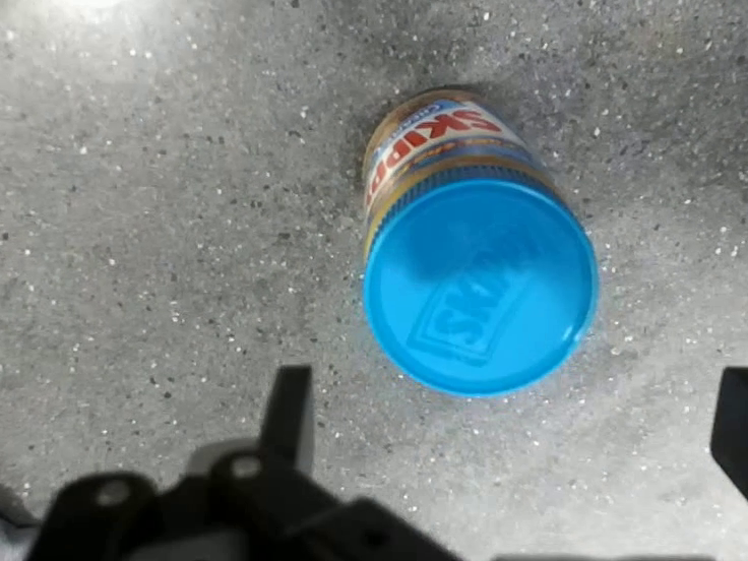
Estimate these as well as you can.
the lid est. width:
72 mm
